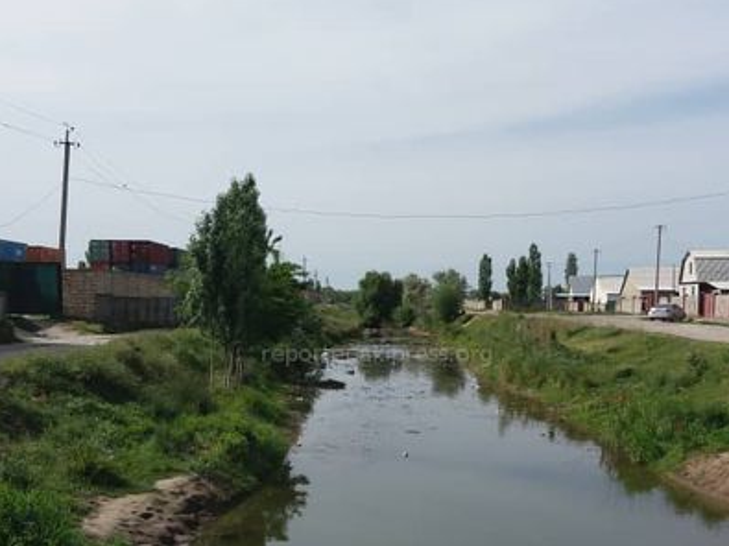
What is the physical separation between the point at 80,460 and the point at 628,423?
42.8ft

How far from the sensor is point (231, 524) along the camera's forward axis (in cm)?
1382

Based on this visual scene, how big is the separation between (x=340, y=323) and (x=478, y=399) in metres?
39.7

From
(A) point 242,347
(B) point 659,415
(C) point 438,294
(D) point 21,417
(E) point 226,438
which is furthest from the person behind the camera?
(C) point 438,294

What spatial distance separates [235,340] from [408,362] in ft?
86.1

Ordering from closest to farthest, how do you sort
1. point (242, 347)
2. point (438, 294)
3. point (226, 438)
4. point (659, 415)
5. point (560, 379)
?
point (226, 438)
point (659, 415)
point (242, 347)
point (560, 379)
point (438, 294)

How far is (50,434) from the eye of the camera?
47.0 feet

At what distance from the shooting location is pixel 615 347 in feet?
123

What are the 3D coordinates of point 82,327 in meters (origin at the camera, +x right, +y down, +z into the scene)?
(-9.75, 1.91, 33.05)

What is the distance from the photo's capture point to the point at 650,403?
22744mm

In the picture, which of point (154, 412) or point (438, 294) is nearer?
point (154, 412)

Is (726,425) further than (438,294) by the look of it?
No

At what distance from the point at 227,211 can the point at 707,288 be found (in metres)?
56.2

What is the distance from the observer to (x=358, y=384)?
37.4m

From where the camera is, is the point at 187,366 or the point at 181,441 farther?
the point at 187,366

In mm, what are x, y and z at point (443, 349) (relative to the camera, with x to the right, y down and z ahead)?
(5076, 4933, 60805)

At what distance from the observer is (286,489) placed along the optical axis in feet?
54.4

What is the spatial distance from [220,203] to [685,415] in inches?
485

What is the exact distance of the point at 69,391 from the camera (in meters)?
17.1

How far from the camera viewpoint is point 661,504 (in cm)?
1606

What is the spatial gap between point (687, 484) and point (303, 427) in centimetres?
1040

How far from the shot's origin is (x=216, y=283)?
24.2 meters

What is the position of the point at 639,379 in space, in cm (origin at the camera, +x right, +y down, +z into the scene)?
(835, 323, 2871)
